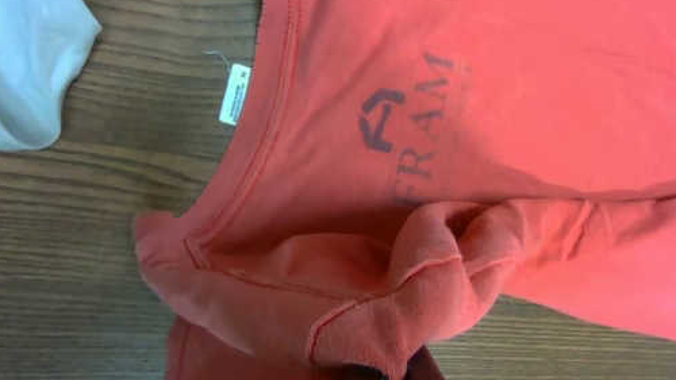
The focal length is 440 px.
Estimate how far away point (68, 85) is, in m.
0.213
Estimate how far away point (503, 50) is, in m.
0.282
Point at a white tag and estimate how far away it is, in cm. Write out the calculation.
Location: (241, 72)
Opposite edges: (227, 124), (242, 65)
Apparent span = sqrt((242 - 227)^2 + (124 - 65)^2) = 61 px
Actual span: about 3.3 cm
Distance = focal length * actual span / apparent span = 440 * 3.3 / 61 = 23.8 cm
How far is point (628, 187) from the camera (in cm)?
32.7
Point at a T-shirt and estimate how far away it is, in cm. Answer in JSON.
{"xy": [533, 133], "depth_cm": 29.6}
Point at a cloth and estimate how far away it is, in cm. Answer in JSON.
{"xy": [31, 26], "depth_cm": 18.4}
